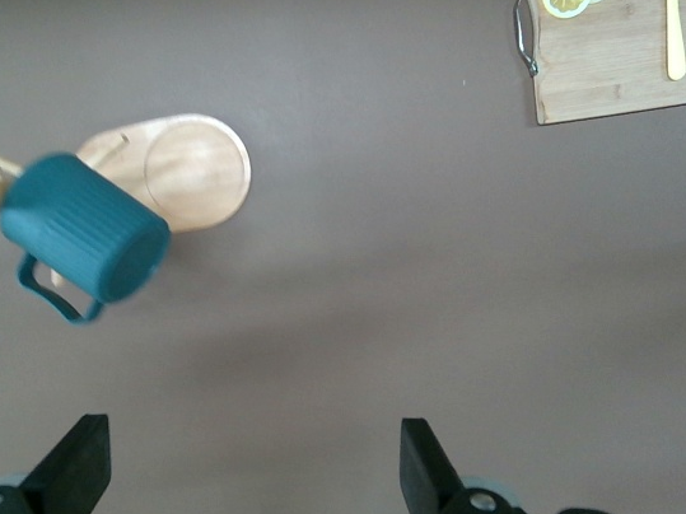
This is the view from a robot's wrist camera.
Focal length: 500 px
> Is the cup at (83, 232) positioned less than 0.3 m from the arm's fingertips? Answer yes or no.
yes
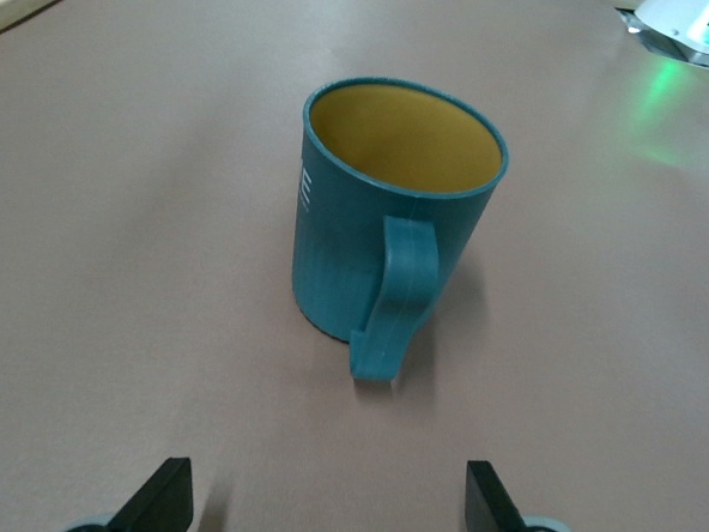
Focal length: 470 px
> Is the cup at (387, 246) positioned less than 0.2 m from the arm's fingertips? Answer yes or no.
yes
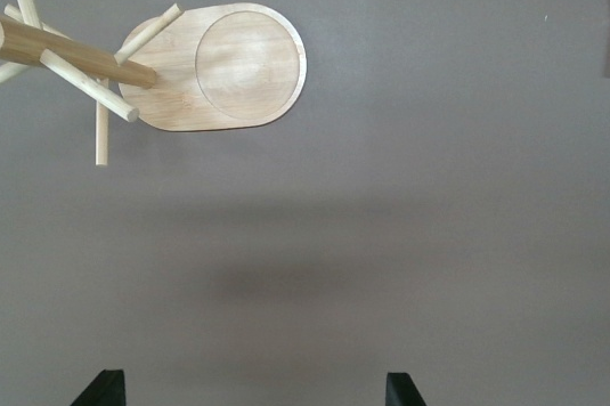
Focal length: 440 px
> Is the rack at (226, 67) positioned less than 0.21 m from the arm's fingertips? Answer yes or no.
no
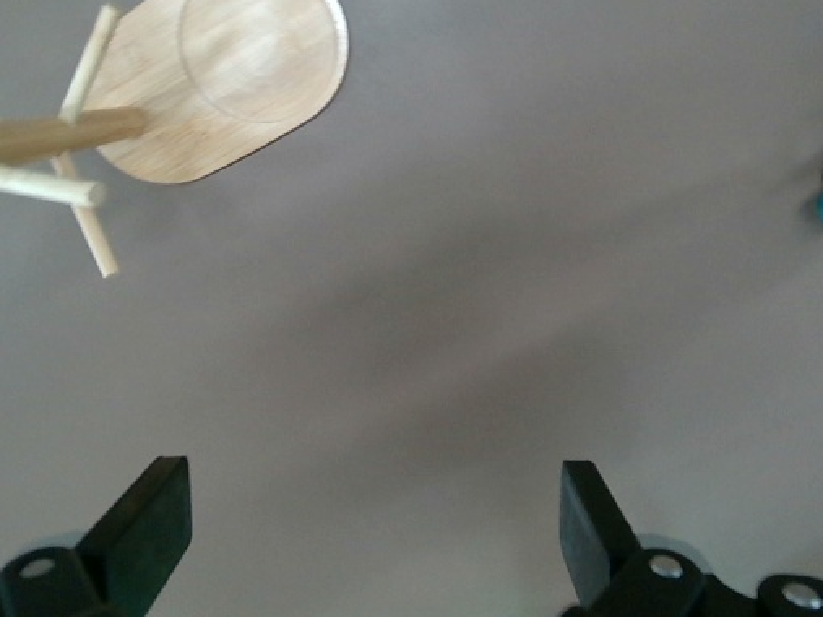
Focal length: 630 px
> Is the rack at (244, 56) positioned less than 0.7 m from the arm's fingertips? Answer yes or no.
yes
